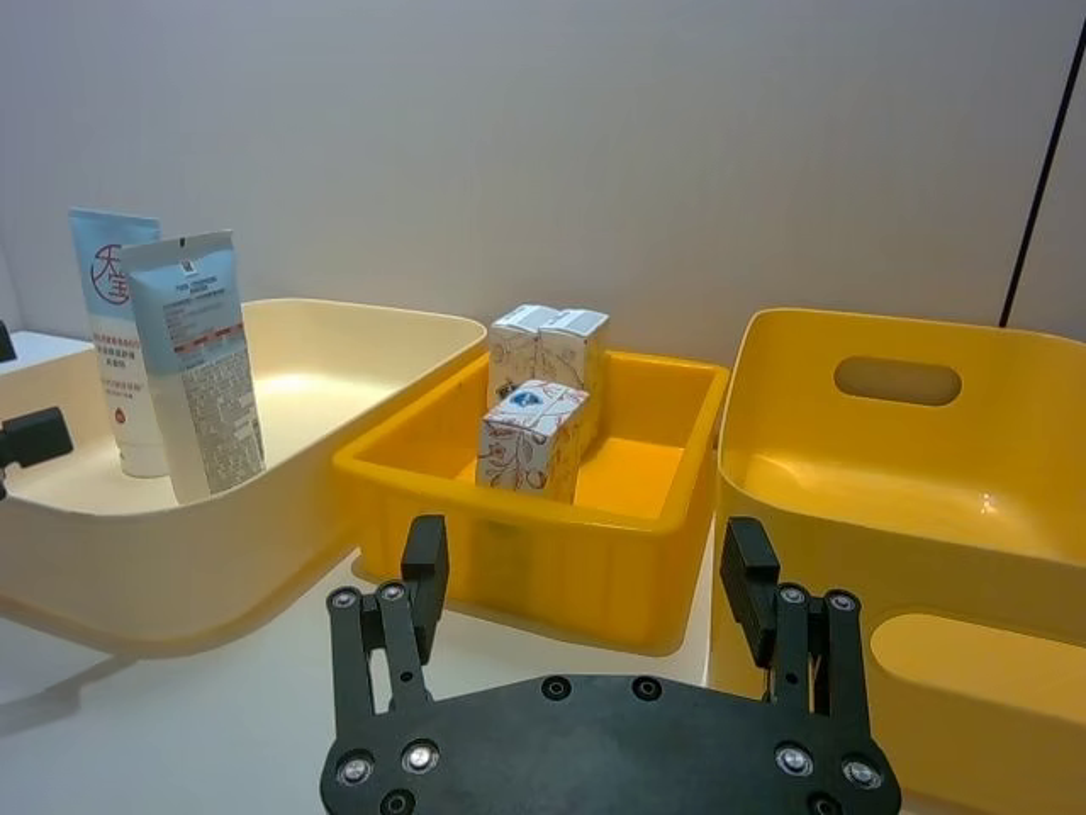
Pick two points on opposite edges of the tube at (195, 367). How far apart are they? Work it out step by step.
Real size ≈ 5.5 cm
Edges: (148, 377), (248, 358)
Size in pixels = √((248 - 148)² + (377 - 358)²) = 102 px
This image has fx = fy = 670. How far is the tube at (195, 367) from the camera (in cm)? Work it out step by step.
Distance from the camera = focal length × real size / size in pixels = 670 × 5.5 / 102 = 36.1 cm
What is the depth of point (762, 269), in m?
0.474
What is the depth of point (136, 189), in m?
0.652
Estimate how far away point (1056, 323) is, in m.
0.423
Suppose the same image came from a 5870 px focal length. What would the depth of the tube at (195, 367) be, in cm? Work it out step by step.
Distance from the camera = focal length × real size / size in pixels = 5870 × 5.5 / 102 = 316.5 cm
